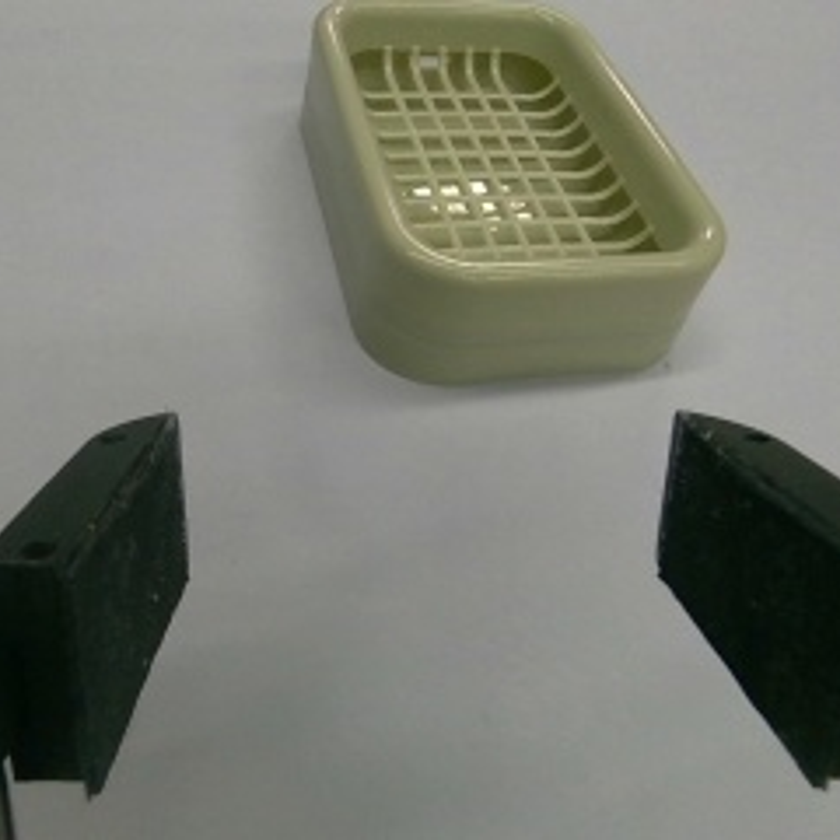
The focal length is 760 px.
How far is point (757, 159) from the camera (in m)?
0.25
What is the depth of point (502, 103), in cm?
23.2
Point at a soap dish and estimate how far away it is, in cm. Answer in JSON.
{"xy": [505, 194], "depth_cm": 20.3}
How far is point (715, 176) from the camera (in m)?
0.24
